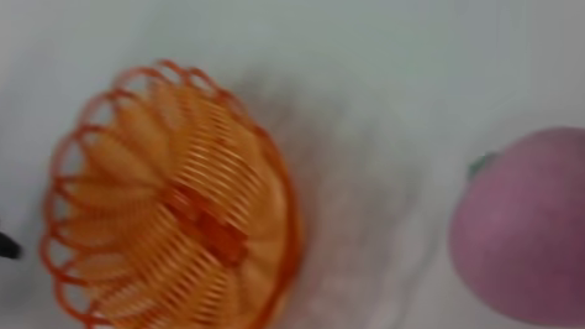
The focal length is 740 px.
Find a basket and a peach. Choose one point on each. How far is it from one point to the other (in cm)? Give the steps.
Basket: pixel (161, 218), depth ≈ 38.8 cm
Peach: pixel (549, 223), depth ≈ 22.1 cm
Gap across the image ≈ 14.0 cm
Depth gap = 38.8 - 22.1 = 16.7 cm
Straight-line distance = √(gap across the image² + depth gap²) = √(14.0² + 16.7²) = 21.8 cm
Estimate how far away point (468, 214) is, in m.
0.244
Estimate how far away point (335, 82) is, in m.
0.362
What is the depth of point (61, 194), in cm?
40.8
